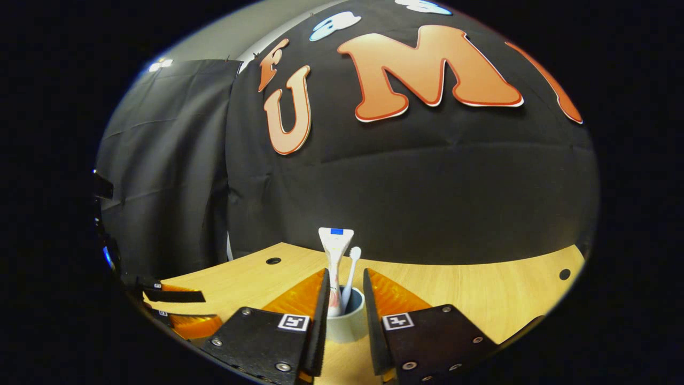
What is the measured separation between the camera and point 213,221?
0.608 metres

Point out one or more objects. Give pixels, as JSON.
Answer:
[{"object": "white toothbrush", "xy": [350, 278]}, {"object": "toothpaste tube", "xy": [335, 262]}]

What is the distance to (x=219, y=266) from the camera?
16.89 inches

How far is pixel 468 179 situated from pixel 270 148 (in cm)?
61.0

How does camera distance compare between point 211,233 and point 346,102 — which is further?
point 211,233

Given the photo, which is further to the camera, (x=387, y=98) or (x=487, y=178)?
(x=387, y=98)

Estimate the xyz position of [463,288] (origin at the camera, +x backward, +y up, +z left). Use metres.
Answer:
(-0.219, -0.194, -0.226)

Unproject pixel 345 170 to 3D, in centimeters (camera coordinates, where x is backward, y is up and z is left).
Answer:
(-39.2, 7.2, -0.2)

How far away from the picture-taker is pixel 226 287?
0.306 metres

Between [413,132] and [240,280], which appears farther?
[240,280]

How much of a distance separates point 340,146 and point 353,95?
143mm

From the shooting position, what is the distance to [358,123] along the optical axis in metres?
0.336

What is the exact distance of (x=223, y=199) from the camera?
2.157ft

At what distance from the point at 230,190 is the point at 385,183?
2.283 feet

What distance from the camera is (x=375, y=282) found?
114mm

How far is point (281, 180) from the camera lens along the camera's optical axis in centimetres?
55.2

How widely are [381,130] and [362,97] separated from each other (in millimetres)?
98

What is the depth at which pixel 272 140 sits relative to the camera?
537 millimetres
